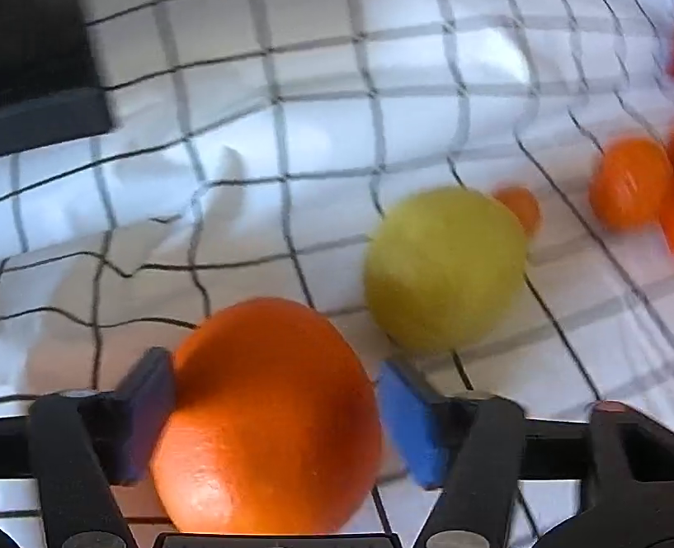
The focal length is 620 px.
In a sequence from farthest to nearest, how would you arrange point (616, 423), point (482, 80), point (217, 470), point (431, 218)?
point (482, 80) > point (431, 218) > point (217, 470) > point (616, 423)

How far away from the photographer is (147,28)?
0.276 metres

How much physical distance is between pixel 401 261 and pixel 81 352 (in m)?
0.118

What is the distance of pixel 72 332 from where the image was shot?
20.8 centimetres

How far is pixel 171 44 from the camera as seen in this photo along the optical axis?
0.285 meters

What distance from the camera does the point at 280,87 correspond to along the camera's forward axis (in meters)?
0.297

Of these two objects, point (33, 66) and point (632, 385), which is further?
point (632, 385)

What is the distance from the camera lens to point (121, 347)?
218 mm

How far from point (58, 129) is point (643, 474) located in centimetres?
20.4

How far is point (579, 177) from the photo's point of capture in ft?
1.042

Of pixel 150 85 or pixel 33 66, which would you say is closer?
pixel 33 66

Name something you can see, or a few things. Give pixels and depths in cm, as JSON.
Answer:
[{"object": "checked cloth", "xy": [355, 4], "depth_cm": 29.0}]

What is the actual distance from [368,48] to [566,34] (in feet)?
0.422

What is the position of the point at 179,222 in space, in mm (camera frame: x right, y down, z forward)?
(-72, -23, 275)

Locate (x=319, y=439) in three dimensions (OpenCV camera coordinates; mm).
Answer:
(-4, 39, 142)

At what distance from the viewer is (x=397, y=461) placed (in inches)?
8.56

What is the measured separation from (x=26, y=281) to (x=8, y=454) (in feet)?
0.542

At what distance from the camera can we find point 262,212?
287 mm
